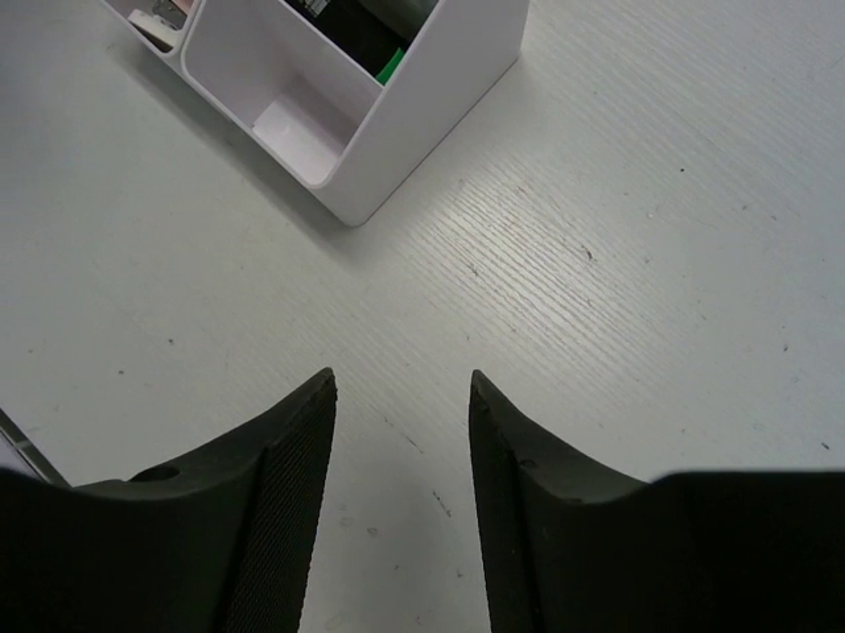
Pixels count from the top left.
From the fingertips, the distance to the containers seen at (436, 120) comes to 0.164 meters.
